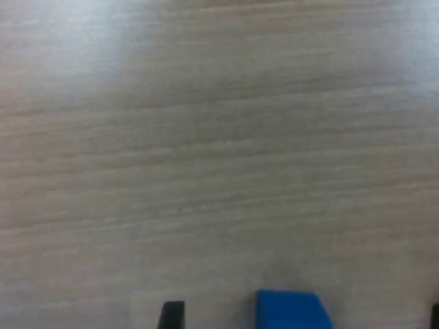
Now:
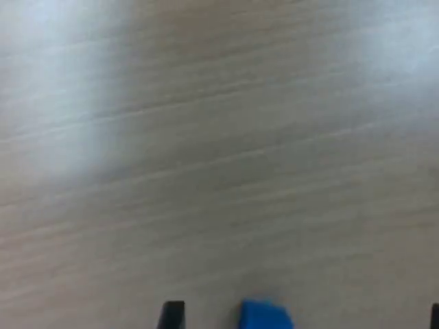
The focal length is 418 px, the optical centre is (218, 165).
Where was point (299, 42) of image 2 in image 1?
out of view
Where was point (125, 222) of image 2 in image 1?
[326, 153]
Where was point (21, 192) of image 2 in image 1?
[192, 92]
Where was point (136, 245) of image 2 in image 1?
[336, 188]
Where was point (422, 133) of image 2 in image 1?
out of view
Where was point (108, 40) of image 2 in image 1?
out of view
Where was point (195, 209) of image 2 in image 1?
[424, 149]
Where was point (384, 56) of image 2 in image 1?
out of view
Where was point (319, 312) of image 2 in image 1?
out of view
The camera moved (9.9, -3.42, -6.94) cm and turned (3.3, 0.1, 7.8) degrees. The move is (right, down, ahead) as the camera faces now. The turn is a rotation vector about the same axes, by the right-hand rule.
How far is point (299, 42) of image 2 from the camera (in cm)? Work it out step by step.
In image 1: out of view, so can't triangulate
Estimated depth ≈ 24.9 cm
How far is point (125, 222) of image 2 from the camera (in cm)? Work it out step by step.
In image 1: (326, 153)
Lens distortion: small
Corrected for the turn = (326, 153) rotated by (-3.3, -0.1, -7.8) degrees = (324, 163)
Parallax in x = 324 - 125 = 199 px
Pixels from centre = 324 - 218 = 106 px
Depth = (focal length * move right - pixels from centre * move ahead) / parallax = (418 * 9.9 - 106 * (-6.94)) / 199 = (4138.2 - (-735.64)) / 199 = 4873.84 / 199 = 24.5 cm
